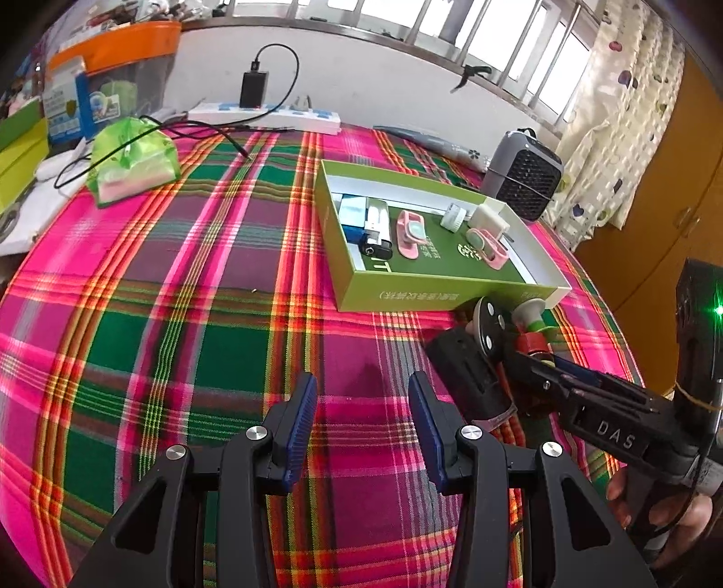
depth of pixel (207,409)
(Unit: centimeters)
Answer:
about 11.2 centimetres
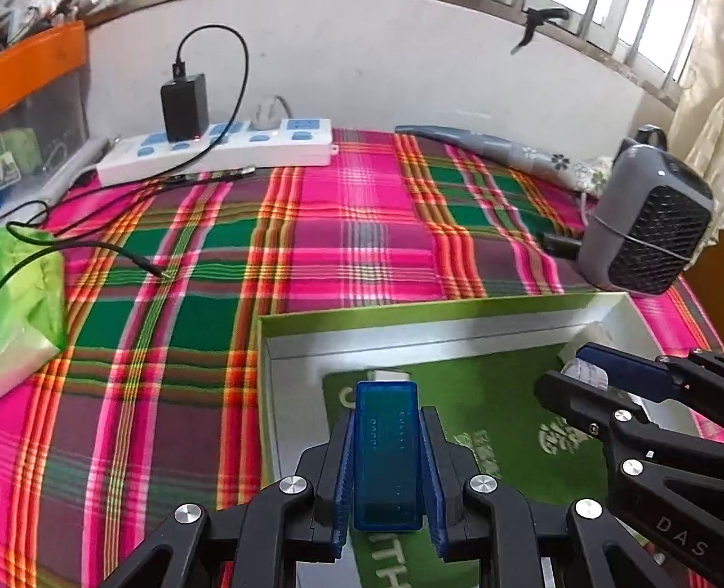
depth of pixel (163,401)
(Unit: centimeters)
Answer:
about 15.0 centimetres
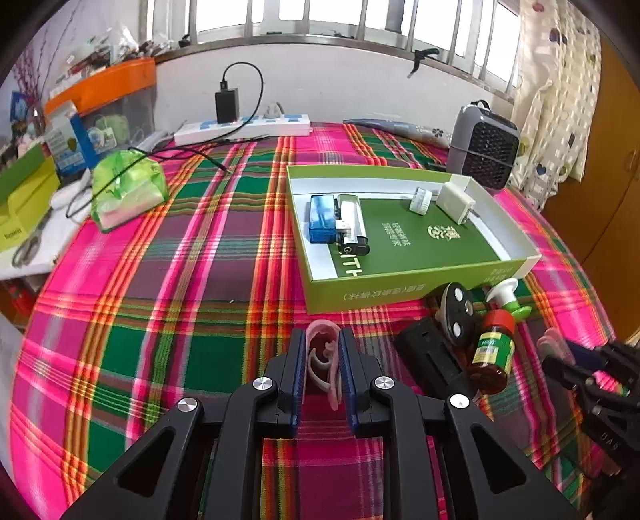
depth of pixel (456,383)
(Unit: centimeters)
Answer:
about 11.3 centimetres
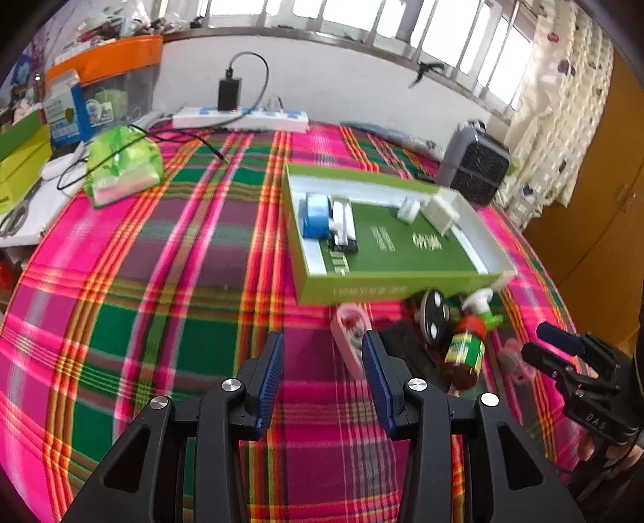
depth of pixel (164,224)
(Unit: centimeters)
Answer:
about 19.2 centimetres
